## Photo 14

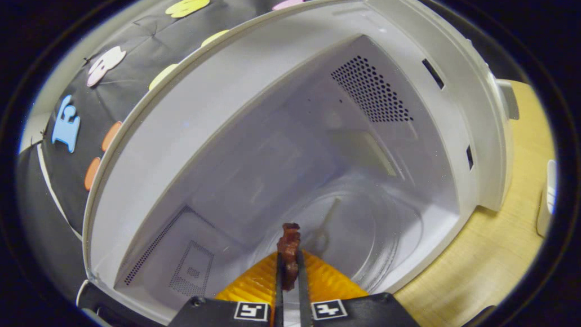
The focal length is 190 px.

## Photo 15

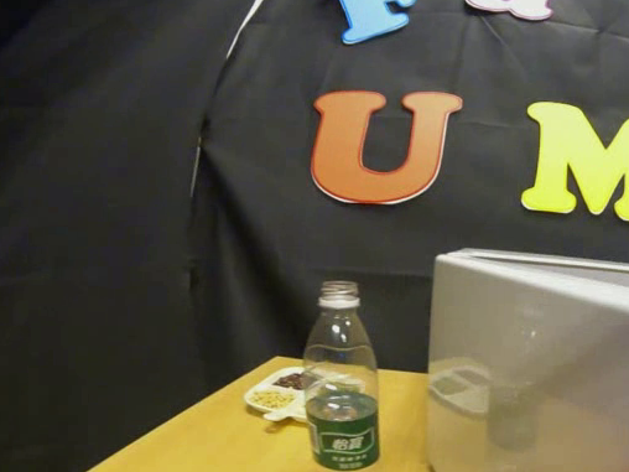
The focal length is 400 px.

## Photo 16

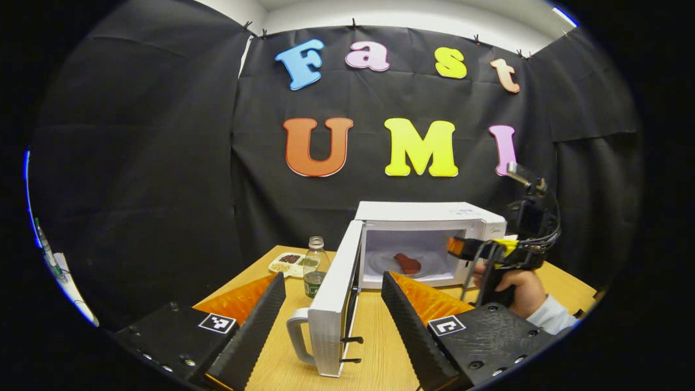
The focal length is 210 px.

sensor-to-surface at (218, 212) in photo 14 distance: 29 centimeters
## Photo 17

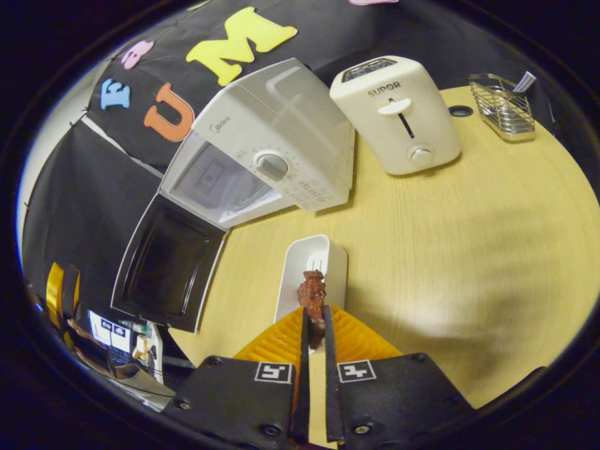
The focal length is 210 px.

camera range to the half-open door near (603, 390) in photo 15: 11 centimeters
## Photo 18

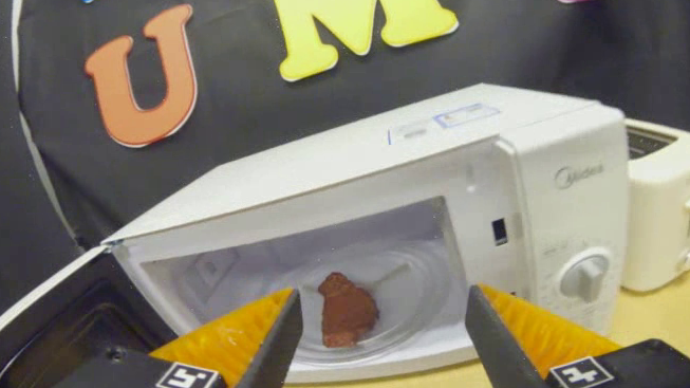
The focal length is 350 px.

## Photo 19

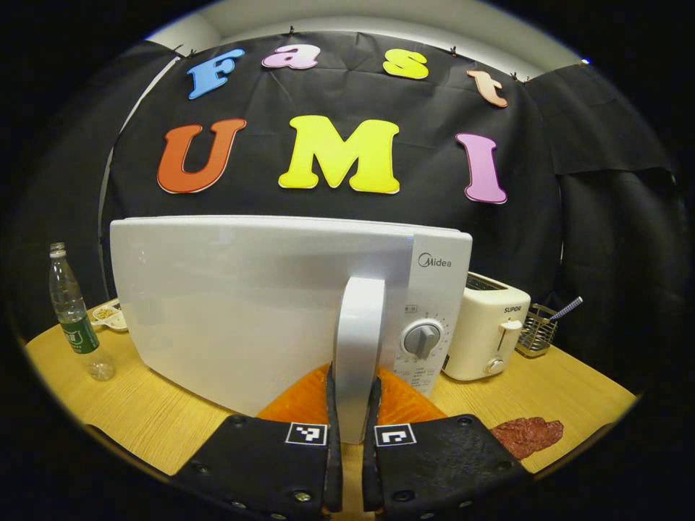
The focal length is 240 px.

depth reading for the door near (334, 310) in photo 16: 15 centimeters
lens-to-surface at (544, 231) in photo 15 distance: 67 centimeters
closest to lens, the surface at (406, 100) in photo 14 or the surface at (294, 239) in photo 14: the surface at (406, 100) in photo 14
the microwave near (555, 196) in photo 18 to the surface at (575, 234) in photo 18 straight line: 4 centimeters
